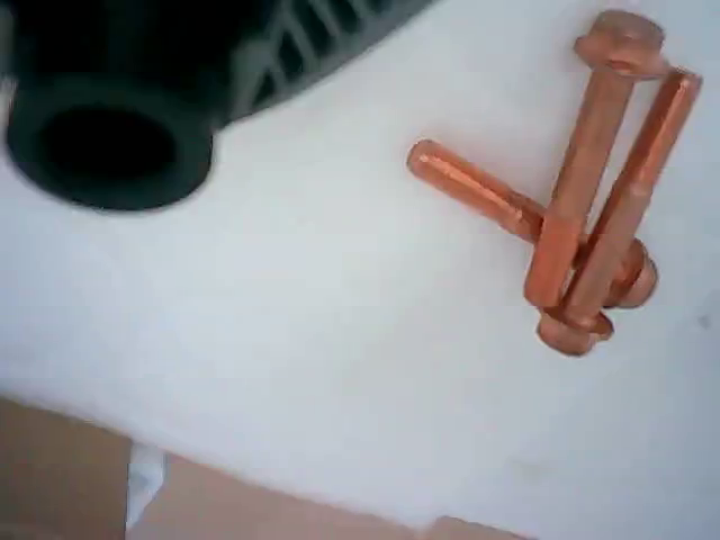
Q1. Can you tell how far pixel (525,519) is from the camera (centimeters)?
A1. 18.6 centimeters or so.

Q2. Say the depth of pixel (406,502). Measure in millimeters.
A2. Its depth is about 187 millimeters.

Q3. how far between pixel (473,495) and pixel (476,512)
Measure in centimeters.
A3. Somewhere around 0.7 centimeters.

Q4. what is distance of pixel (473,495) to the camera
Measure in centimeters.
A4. Its depth is about 18.5 centimeters.

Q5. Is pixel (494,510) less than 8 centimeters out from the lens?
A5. No.

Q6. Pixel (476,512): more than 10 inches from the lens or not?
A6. No.

